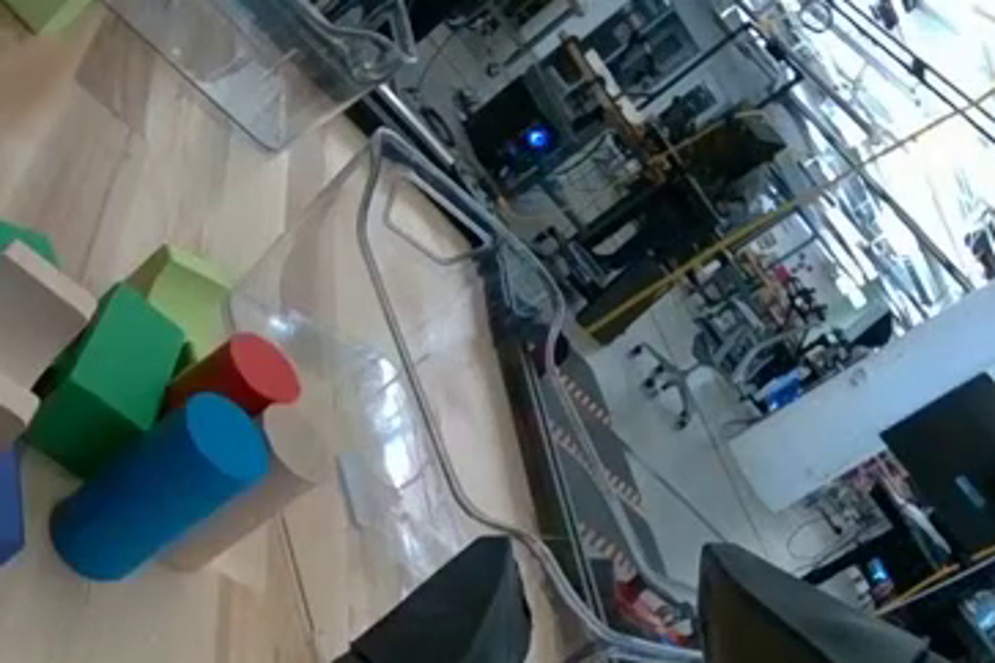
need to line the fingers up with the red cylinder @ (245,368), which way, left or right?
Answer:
left
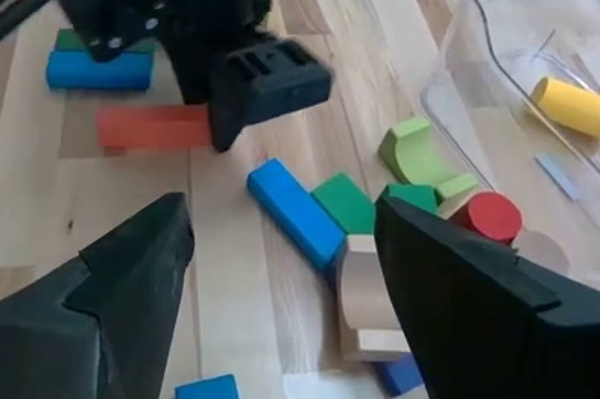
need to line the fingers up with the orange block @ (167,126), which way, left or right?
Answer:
left
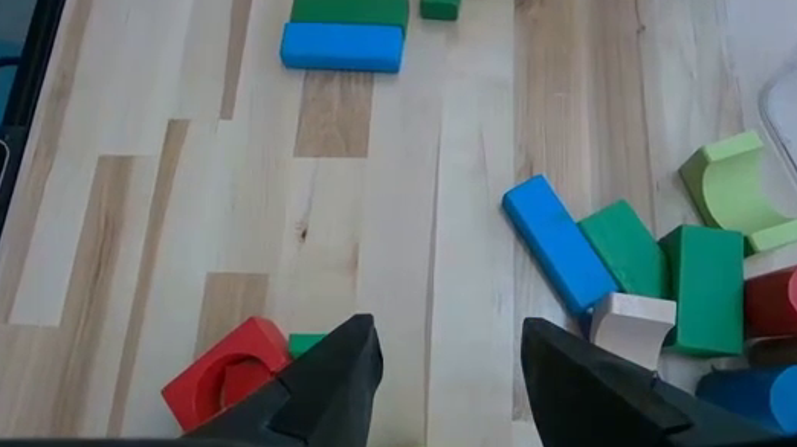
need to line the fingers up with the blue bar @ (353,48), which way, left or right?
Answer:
left
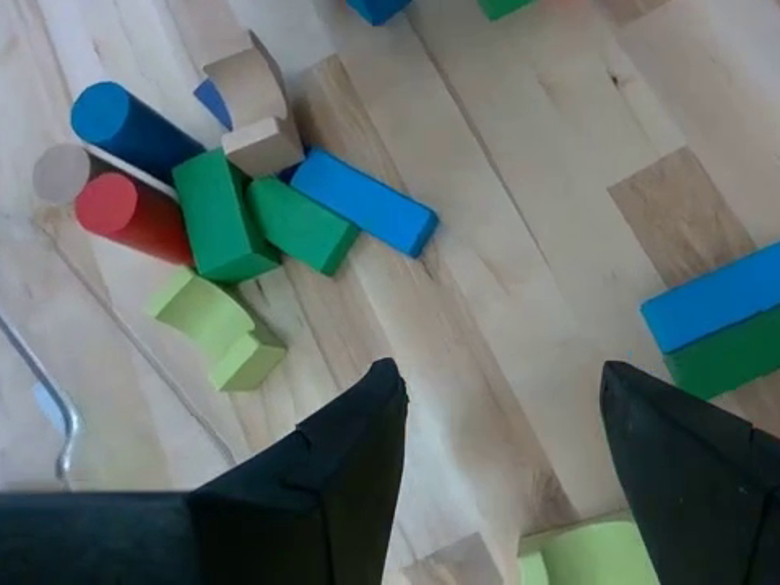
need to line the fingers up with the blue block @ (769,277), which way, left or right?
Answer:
right
